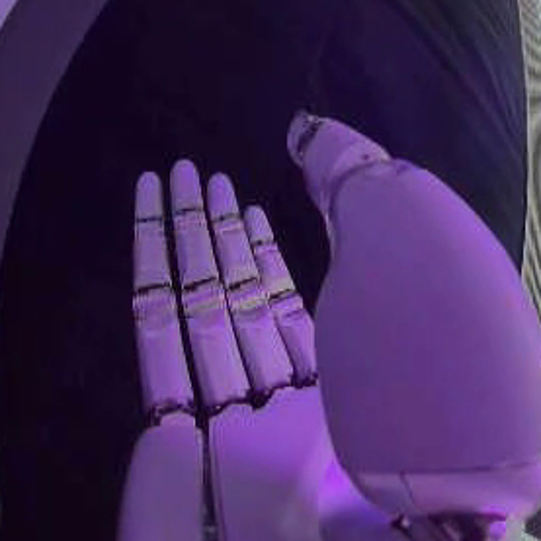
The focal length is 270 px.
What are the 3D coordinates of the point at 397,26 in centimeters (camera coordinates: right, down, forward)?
(38.2, -64.5, 64.1)

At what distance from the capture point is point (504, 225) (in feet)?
2.676

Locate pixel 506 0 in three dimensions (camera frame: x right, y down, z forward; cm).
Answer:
(131.0, -128.6, 77.2)

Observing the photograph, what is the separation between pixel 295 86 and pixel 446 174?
55.5 cm

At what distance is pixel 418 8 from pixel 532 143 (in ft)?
2.850

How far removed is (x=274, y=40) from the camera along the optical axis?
57.6 cm

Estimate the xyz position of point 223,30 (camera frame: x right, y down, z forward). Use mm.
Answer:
(-143, -459, 548)

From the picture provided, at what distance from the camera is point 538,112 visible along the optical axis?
81.4 centimetres

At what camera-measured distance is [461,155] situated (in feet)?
2.408

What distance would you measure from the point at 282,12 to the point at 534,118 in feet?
4.549

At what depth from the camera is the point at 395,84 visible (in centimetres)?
65.5

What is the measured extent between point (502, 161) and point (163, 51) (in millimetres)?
1287

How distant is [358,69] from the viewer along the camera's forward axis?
628mm

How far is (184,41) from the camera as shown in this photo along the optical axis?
0.530m

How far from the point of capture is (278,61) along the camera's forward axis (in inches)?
22.94

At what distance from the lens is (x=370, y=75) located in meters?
0.636

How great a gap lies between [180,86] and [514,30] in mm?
1760

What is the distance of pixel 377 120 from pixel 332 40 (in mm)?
228
